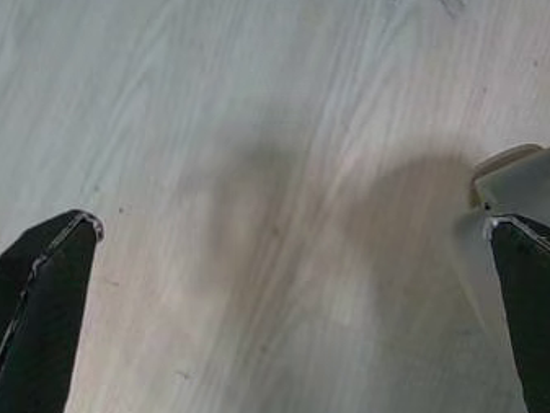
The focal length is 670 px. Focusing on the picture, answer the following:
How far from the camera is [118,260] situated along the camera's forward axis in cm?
48.9

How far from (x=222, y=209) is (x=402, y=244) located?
0.414 ft

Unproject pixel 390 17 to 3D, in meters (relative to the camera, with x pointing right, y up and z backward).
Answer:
(0.083, 0.134, -0.468)

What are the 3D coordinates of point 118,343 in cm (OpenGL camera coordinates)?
(-11.1, -9.7, -48.2)

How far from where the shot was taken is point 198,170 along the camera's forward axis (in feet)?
1.582

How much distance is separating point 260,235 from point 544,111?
8.13 inches

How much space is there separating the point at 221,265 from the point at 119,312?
82 mm

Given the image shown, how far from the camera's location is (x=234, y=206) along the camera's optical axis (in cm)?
47.5

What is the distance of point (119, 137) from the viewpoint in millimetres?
496

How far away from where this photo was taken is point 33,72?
1.698ft

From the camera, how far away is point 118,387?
47.8 centimetres

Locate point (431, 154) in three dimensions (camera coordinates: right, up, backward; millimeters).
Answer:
(105, 35, -450)

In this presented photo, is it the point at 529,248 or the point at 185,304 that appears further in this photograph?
the point at 185,304

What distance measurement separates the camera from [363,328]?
446 millimetres

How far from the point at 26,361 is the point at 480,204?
174mm

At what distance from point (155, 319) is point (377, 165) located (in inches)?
7.43

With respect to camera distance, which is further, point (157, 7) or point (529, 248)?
point (157, 7)

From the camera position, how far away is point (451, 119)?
450 mm

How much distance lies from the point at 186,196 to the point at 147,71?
102 mm

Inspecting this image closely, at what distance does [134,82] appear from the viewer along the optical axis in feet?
1.637
